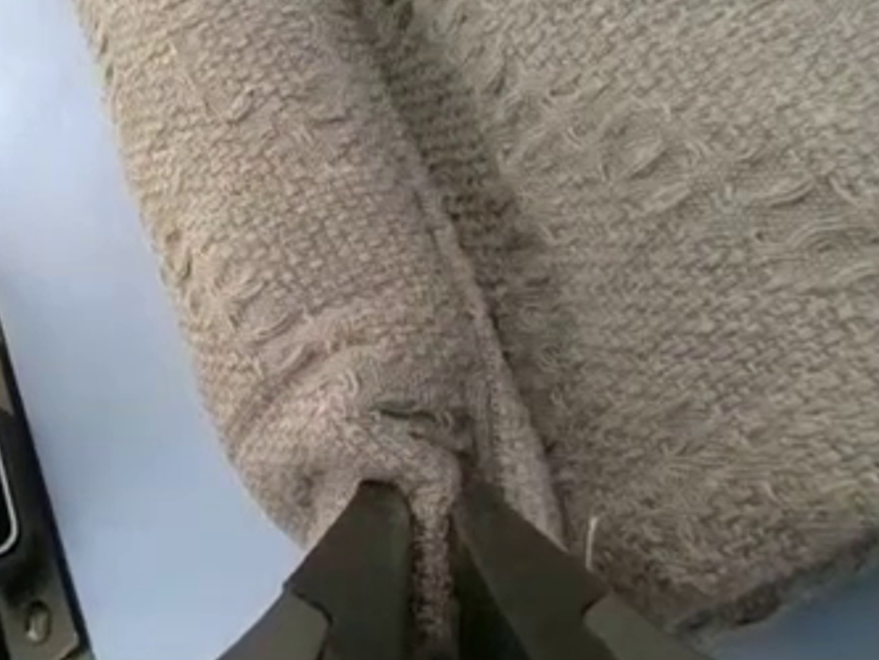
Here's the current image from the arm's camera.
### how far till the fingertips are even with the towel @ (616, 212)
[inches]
1.0

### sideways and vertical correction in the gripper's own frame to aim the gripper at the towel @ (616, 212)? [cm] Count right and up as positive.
[3.1, 3.5]

